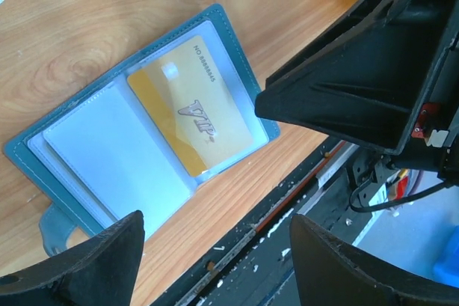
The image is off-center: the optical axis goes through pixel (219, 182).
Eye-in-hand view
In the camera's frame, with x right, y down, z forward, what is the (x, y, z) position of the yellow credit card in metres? (-0.026, -0.061, 0.210)
